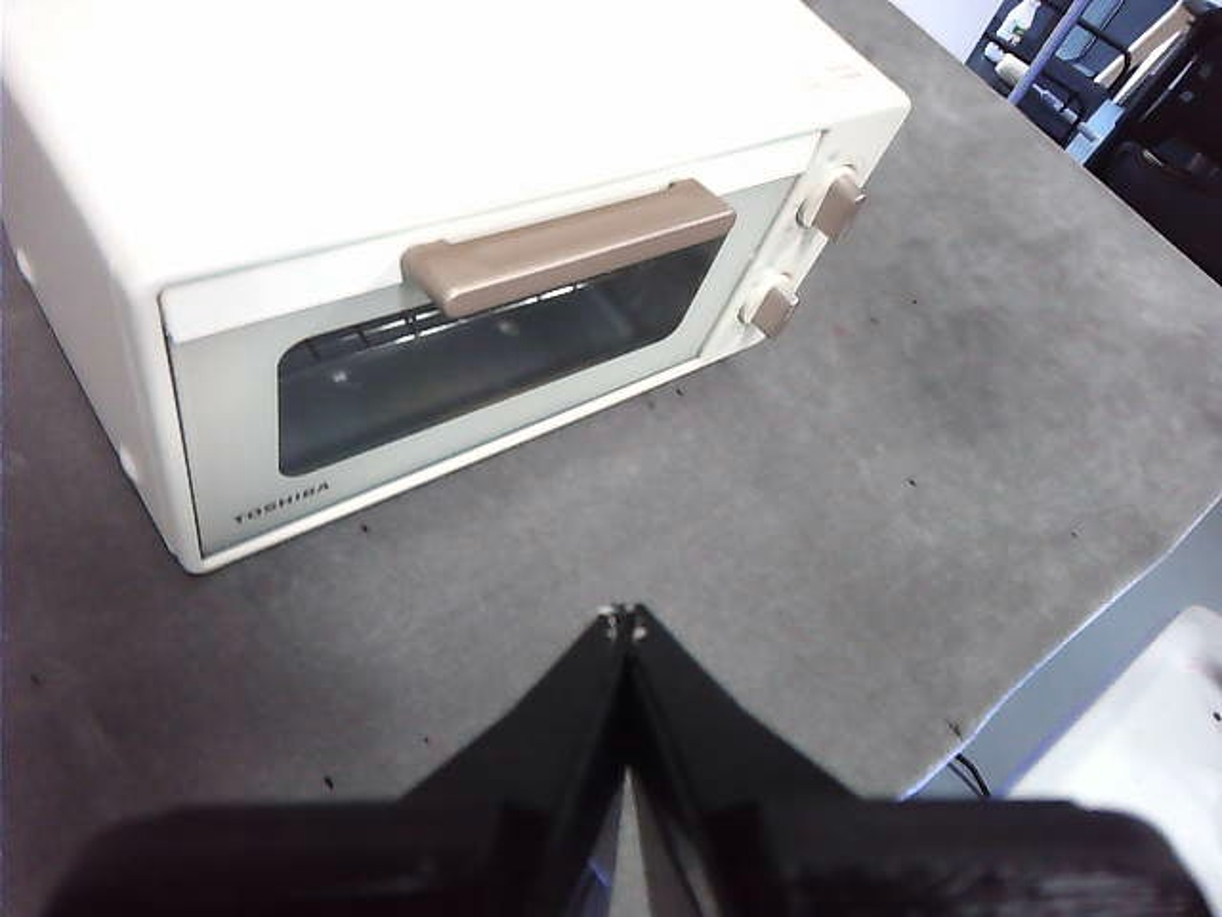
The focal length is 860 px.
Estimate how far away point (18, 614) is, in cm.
36.4
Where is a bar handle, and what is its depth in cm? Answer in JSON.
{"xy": [478, 276], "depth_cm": 28.0}
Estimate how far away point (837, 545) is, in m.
0.516
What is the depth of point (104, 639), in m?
0.368
